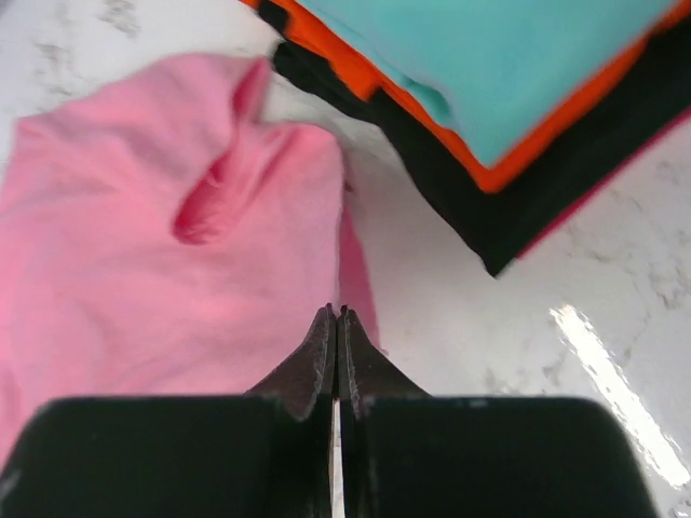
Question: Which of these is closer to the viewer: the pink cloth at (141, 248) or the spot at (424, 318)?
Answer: the spot at (424, 318)

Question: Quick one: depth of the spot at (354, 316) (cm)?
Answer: Roughly 13.5 centimeters from the viewpoint.

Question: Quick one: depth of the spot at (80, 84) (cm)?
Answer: Roughly 34.9 centimeters.

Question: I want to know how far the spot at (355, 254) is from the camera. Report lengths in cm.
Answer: Roughly 25.0 centimeters.

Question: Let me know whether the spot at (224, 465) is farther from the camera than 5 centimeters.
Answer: no

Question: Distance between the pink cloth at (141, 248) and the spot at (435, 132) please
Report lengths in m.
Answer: ~0.214 meters

